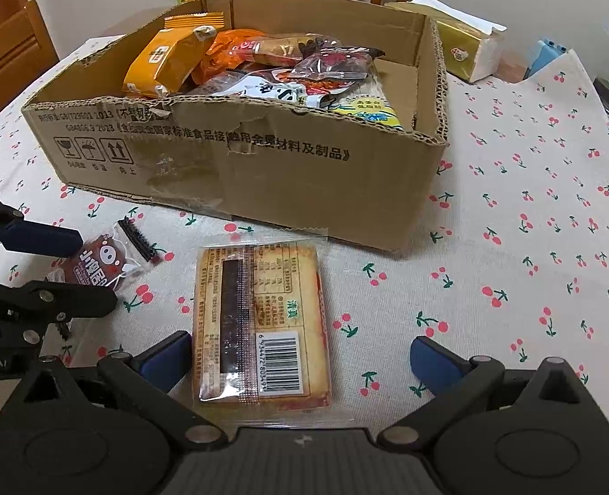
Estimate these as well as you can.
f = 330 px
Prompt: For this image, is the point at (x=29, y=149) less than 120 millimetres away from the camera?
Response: No

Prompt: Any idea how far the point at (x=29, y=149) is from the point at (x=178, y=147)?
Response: 243 millimetres

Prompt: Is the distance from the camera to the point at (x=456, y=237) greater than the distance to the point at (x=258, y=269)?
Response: Yes

